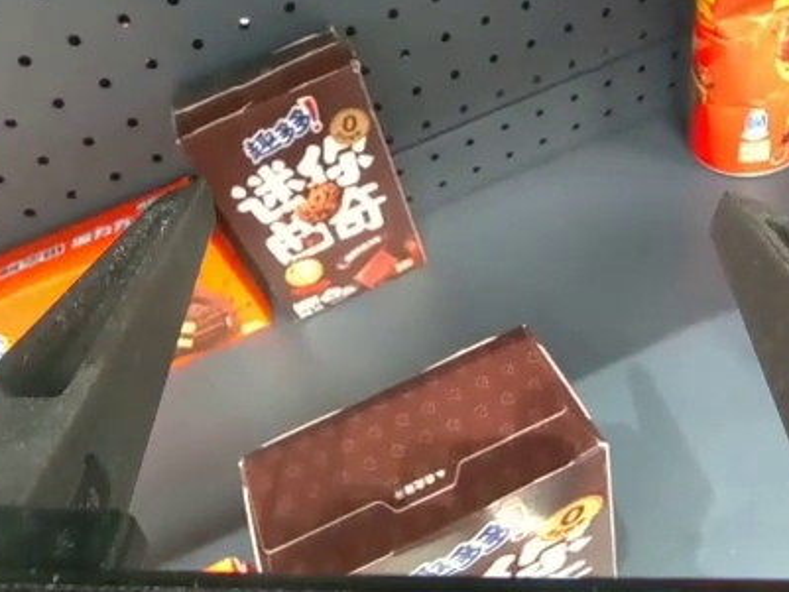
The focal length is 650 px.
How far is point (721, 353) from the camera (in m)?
0.329
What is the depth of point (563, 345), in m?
0.353
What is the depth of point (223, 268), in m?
0.358
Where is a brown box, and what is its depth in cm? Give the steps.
Pixel: (439, 482)
Endpoints: (241, 468), (606, 449)
Size in pixels = sqrt((606 - 241)**2 + (468 - 449)**2) = 365 px
True size ~ 9.3 cm
Depth = focal length * true size / size in pixels = 650 * 9.3 / 365 = 16.6 cm
